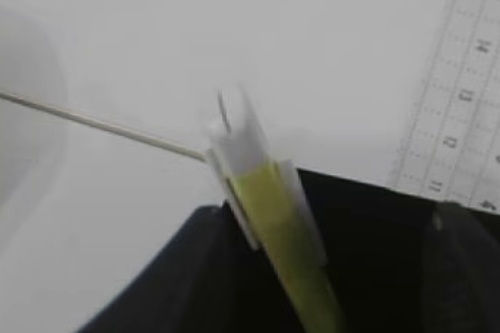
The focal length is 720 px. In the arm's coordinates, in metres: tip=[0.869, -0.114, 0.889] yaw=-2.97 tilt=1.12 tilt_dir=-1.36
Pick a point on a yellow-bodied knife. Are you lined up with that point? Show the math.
Yellow-bodied knife: pixel (293, 250)
Going straight down, the gripper lands at: (335, 309)
Gap right in the image ≈ -0.007 m
Gap up in the image ≈ 0.006 m
Image right, in the arm's axes = (cos(yaw), sin(yaw)) = (cos(-2.97), sin(-2.97)) = (-0.985, -0.171)
Image up, in the arm's axes = (-sin(yaw), cos(yaw)) = (0.171, -0.985)
Move = gap right × image right + gap up × image up = -0.007 × (-0.985, -0.171) + 0.006 × (0.171, -0.985) = (0.008, -0.005) m
Goal = tip + move = (0.869, -0.114) + (0.008, -0.005) = (0.877, -0.119) m
Distance to move = √(0.008² + (-0.005)²) = 0.009 m
Lined up (within 0.02 m)? 0.009 < 0.02, so yes
